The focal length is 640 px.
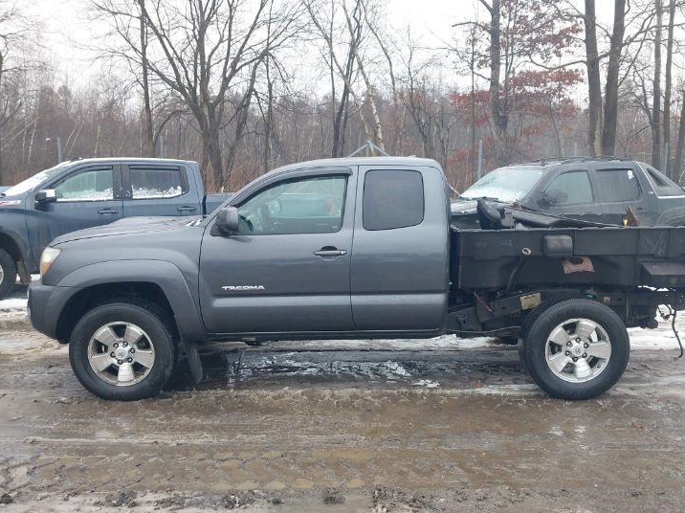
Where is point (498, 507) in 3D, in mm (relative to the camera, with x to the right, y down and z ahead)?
(862, 1383, 3504)

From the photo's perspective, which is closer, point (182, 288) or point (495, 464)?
point (495, 464)

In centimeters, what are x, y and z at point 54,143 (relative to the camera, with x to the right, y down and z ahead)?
(-1547, -609, 3496)

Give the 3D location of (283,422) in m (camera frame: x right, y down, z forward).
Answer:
(-0.43, 1.22, 4.73)

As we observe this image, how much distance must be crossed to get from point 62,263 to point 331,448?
2588mm

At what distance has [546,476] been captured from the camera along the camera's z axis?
387 cm

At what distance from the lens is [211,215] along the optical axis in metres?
5.21

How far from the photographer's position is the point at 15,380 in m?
5.77

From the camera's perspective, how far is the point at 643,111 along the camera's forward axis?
29827mm

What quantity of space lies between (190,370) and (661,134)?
107ft

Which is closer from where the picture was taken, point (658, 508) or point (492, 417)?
point (658, 508)

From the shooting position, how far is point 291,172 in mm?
5200

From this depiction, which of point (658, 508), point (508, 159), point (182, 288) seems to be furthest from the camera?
point (508, 159)

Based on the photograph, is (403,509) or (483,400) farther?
(483,400)

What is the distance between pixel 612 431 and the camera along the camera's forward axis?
452cm

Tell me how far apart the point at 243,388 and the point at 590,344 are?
9.52ft

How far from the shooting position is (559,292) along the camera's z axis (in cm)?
535

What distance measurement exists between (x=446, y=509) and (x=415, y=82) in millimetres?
22696

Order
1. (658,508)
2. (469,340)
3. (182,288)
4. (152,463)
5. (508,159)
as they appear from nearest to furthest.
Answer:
(658,508), (152,463), (182,288), (469,340), (508,159)

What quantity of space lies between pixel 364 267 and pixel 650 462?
2.39 meters

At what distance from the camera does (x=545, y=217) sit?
18.9ft

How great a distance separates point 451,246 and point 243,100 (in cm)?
1808

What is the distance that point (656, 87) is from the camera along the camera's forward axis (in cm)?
2474
